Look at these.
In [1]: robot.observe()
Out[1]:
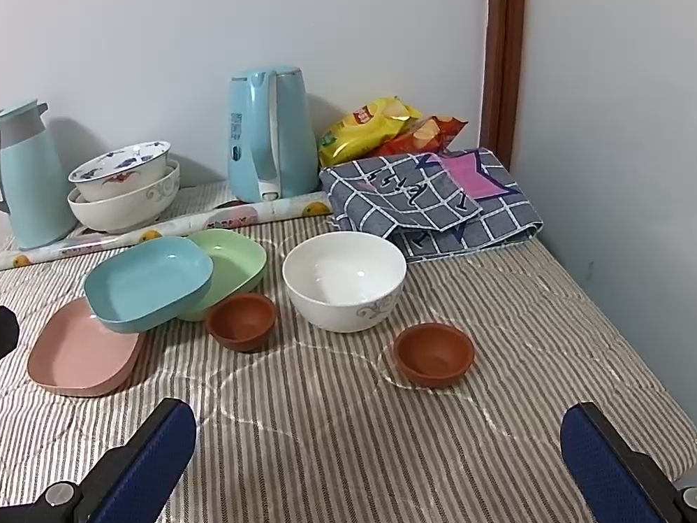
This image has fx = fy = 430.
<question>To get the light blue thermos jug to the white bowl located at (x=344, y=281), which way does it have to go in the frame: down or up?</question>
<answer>down</answer>
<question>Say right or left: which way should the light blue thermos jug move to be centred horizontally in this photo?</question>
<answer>right</answer>
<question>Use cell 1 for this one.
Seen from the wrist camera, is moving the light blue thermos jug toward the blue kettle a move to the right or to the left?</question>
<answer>right</answer>
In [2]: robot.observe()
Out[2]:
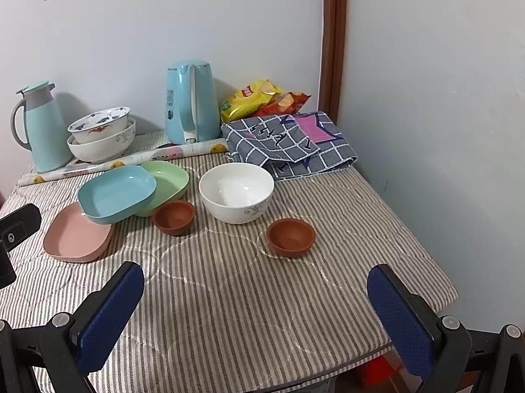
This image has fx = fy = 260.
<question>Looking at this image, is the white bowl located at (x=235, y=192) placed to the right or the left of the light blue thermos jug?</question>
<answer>right</answer>
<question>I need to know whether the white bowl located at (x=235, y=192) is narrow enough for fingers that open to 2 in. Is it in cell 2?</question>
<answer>no</answer>
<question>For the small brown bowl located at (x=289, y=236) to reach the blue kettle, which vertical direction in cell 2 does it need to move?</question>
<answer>up</answer>
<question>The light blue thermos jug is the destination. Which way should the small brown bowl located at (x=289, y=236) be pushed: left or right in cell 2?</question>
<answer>left</answer>
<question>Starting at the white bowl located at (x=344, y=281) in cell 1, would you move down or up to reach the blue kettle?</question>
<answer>up</answer>
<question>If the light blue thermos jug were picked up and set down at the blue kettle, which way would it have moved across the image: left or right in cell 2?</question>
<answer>right</answer>
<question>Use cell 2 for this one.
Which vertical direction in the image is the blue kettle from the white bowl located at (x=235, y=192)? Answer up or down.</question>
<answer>up</answer>
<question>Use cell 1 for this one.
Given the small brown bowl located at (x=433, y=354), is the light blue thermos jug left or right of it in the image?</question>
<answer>left</answer>
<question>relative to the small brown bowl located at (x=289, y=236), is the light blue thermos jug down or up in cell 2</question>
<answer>up</answer>
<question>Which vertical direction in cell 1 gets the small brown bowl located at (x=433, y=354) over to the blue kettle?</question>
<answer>up</answer>
